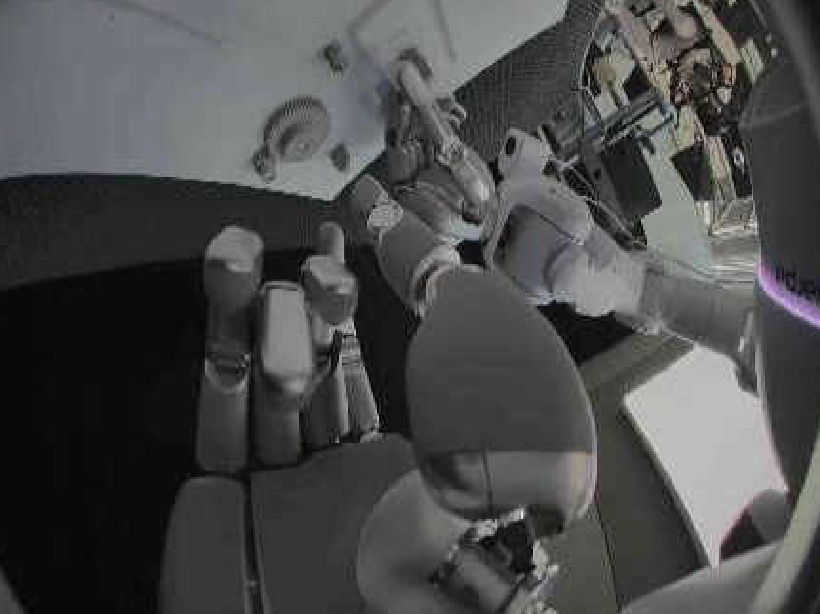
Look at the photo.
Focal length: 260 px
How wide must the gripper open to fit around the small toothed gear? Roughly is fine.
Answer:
roughly 53 millimeters
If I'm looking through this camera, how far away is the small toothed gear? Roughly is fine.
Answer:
roughly 190 millimeters
